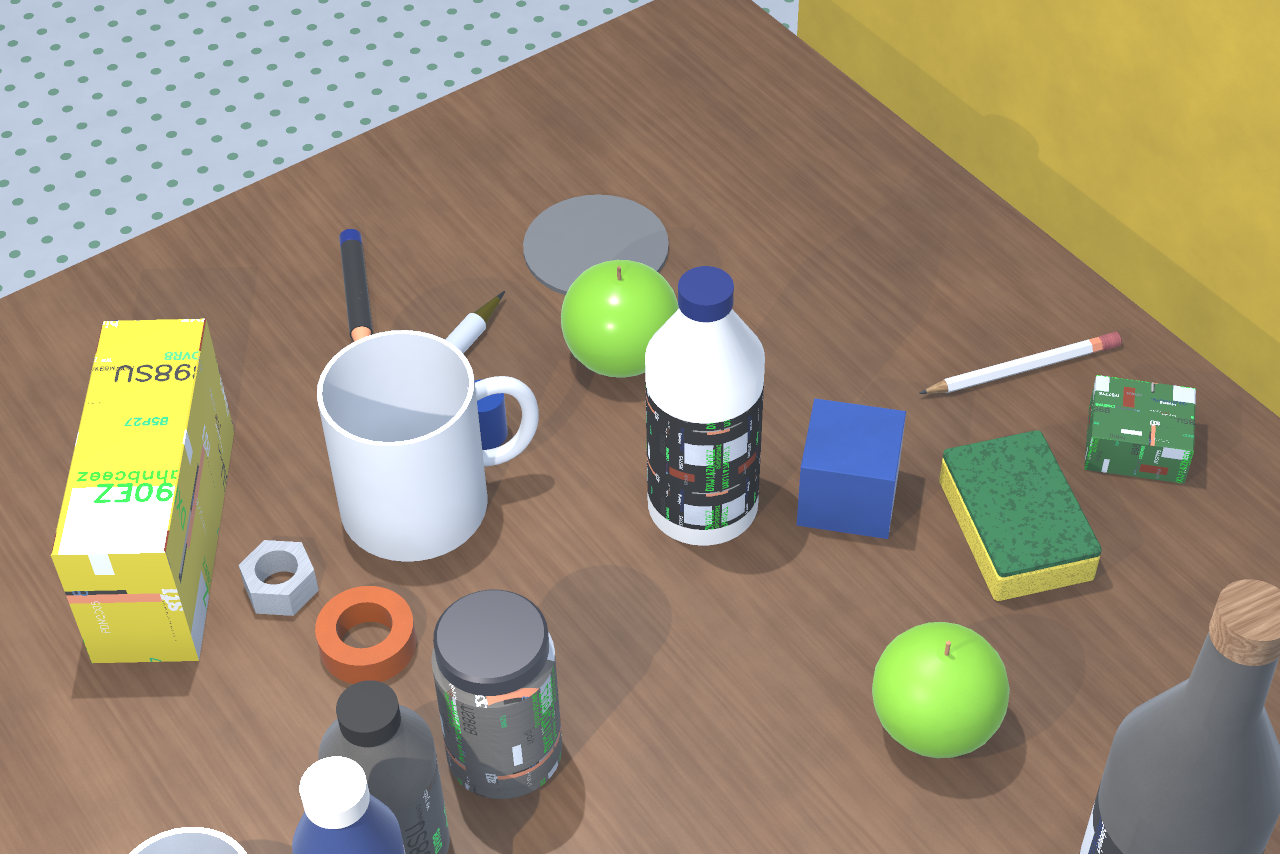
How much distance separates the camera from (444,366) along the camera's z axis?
3.881 feet

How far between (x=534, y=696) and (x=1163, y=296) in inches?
25.76

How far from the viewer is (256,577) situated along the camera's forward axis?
3.815ft

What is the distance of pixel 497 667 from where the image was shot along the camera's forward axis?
100.7cm

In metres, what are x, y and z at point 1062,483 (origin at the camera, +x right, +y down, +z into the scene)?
(0.249, 0.033, 1.189)

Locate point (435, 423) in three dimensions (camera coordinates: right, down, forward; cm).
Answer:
(-12.5, -0.2, 122.9)

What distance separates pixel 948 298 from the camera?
1333 millimetres

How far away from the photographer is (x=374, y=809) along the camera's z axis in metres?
0.926

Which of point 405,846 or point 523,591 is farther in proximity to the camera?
point 523,591

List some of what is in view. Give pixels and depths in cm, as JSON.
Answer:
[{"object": "marker", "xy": [355, 284], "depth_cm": 132.8}, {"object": "box", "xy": [146, 492], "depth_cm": 110.0}]

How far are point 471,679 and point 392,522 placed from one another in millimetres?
188

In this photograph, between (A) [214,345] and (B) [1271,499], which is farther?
(A) [214,345]

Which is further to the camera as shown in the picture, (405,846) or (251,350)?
(251,350)

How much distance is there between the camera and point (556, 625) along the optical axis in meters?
1.162

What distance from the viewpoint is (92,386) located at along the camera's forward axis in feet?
3.782

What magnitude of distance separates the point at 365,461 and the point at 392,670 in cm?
11.9

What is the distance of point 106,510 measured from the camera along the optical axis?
109.2 cm

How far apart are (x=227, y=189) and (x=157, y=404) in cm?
165.4
